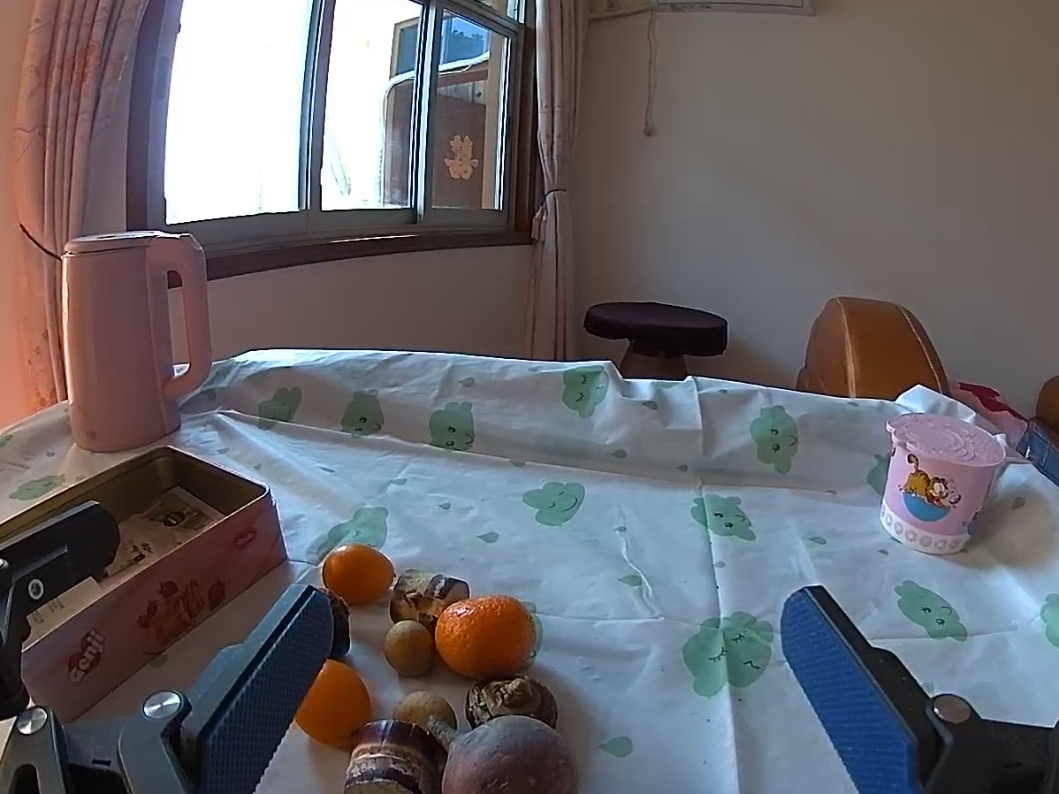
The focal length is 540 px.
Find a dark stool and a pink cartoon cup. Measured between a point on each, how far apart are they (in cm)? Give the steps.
Dark stool: at (659, 332), depth ≈ 204.9 cm
Pink cartoon cup: at (944, 467), depth ≈ 31.3 cm
Offset in the image plane ≈ 43.2 cm
Depth offset = 204.9 - 31.3 = 173.6 cm
Straight-line distance = √(offset in the image plane² + depth offset²) = √(43.2² + 173.6²) = 178.9 cm
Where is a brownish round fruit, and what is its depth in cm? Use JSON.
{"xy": [408, 647], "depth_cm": 23.0}
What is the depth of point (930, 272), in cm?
191.1
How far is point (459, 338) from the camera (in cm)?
210.5
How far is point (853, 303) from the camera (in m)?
1.34
